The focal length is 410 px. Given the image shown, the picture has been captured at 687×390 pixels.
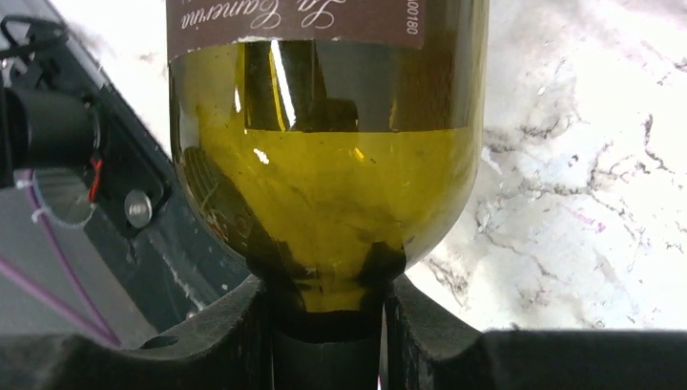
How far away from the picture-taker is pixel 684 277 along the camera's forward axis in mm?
202

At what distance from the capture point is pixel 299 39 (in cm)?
8.0

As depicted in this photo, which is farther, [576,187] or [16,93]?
[16,93]

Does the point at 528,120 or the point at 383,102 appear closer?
the point at 383,102

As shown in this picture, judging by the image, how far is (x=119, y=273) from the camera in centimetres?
36.8

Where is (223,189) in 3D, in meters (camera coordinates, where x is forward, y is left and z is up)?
(0.091, 0.026, 0.001)

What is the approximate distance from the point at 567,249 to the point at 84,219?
393mm

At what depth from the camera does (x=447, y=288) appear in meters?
0.253

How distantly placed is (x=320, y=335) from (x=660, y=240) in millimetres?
196

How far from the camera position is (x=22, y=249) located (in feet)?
1.386

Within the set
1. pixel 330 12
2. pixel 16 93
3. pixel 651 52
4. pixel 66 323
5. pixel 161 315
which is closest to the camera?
pixel 330 12

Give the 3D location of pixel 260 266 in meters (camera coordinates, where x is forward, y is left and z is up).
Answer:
(0.099, 0.020, -0.017)

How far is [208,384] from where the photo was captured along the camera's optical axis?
0.063 metres

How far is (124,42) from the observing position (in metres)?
0.333

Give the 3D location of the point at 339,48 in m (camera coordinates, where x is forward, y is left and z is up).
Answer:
(0.080, 0.001, 0.028)

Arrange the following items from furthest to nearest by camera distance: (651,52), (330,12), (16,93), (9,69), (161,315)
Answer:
(9,69), (161,315), (16,93), (651,52), (330,12)

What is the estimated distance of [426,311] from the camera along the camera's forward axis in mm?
90

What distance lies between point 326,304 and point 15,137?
306 millimetres

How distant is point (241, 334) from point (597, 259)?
0.207 m

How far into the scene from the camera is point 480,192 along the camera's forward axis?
23.8cm

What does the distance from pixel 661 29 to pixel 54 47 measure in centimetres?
43.1

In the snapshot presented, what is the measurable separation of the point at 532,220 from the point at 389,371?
0.160 meters

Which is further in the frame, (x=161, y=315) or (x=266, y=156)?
(x=161, y=315)
